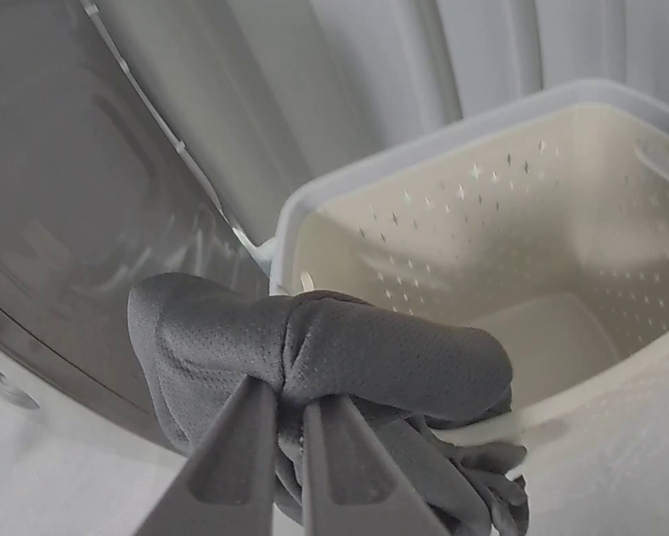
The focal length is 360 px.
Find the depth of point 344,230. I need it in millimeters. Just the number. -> 395
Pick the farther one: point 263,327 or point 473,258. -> point 473,258
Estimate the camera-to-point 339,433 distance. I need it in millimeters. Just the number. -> 77
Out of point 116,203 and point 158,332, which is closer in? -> point 158,332
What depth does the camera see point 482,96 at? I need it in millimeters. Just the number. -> 593
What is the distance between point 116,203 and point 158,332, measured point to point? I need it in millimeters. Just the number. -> 374
